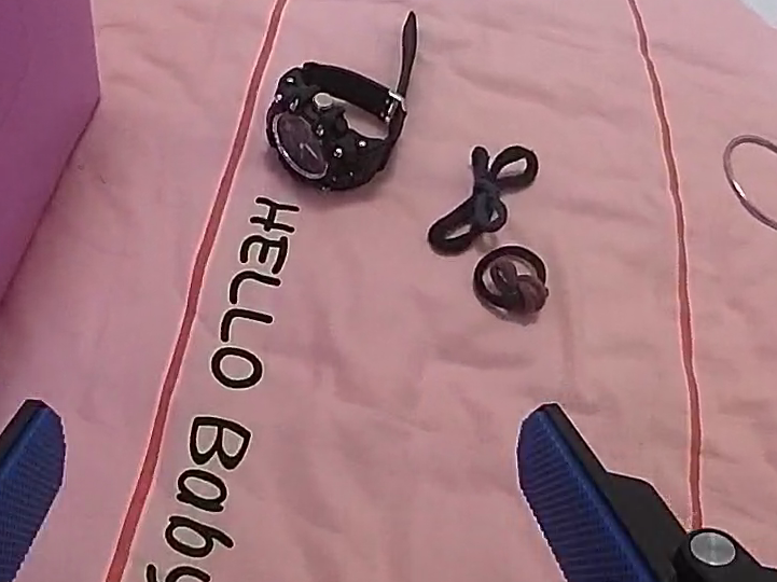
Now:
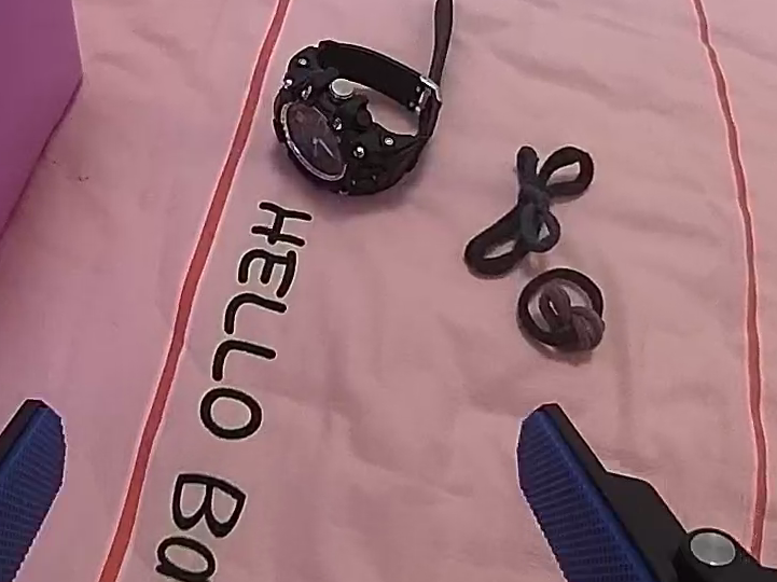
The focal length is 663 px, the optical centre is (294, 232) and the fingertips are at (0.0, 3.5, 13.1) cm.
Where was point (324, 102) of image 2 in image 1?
[309, 113]
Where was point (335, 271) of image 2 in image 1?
[320, 252]
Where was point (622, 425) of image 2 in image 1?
[566, 374]
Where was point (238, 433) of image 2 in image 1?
[243, 383]
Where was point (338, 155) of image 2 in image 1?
[321, 156]
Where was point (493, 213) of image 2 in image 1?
[452, 202]
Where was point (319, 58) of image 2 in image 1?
[304, 77]
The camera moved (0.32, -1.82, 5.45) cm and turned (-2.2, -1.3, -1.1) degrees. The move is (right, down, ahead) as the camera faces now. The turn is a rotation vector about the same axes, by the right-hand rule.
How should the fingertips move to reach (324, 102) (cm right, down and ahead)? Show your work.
In image 1: (309, 113)
Lens distortion: too large to triangulate
Estimated depth ≈ 25.6 cm
Right of the camera = (x − centre x) × depth ÷ focal length = (324 − 294) × 25.6 ÷ 663 = 1.2 cm
Down from the camera = (y − centre y) × depth ÷ focal length = (102 − 232) × 25.6 ÷ 663 = -5.0 cm
From the fingertips = (right, down, depth) − fingertips = (1.2, -5.0, 25.6) − (0.0, 3.5, 13.1) = (1.2, -8.5, 12.5) cm
Would closing now pinch that exact spot? no
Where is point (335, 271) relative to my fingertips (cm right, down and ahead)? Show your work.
In image 1: (320, 252)
Lens distortion: small
Without the rotation = (320, 252) rotated by (2.2, 1.3, 1.1) degrees = (335, 227)
Disparity in y = 227 − 271 = -44 px
Pixels from centre = 227 − 232 = -5 px
Depth = (focal length × move down − pixels from centre × move ahead) ÷ disparity = (663 × (-1.82) − (-5) × 5.45) ÷ (-44) = (-1206.66 − (-27.25)) ÷ (-44) = -1179.41 ÷ (-44) = 26.8 cm
Right of the camera = (x − centre x) × depth ÷ focal length = (335 − 294) × 26.8 ÷ 663 = 1.7 cm
Down from the camera = (y − centre y) × depth ÷ focal length = (271 − 232) × 26.8 ÷ 663 = 1.6 cm
From the fingertips = (right, down, depth) − fingertips = (1.7, 1.6, 26.8) − (0.0, 3.5, 13.1) = (1.7, -1.9, 13.7) cm
Would closing now pinch that exact spot? no
